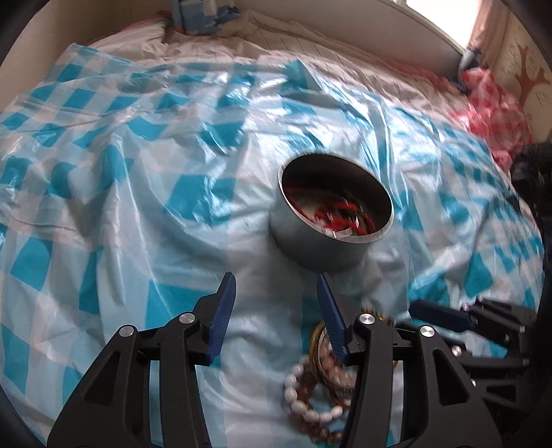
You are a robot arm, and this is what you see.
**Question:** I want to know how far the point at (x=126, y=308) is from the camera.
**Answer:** about 9.3 cm

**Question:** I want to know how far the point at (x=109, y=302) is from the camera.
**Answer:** about 9.0 cm

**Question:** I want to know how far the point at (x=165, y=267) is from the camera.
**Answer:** about 13.8 cm

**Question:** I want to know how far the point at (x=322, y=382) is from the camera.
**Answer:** about 10.7 cm

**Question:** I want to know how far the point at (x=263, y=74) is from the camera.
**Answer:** about 37.8 cm

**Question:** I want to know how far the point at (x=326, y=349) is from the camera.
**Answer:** about 12.3 cm

